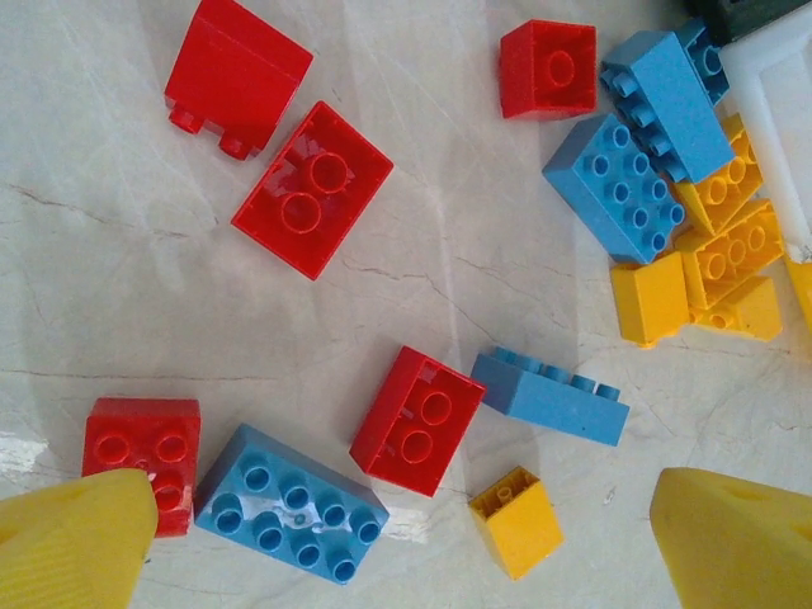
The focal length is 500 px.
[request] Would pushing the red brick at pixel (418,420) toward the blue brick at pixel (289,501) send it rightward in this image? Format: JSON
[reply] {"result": "no"}
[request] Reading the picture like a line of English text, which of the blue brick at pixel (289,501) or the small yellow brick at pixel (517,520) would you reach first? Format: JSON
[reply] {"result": "the blue brick"}
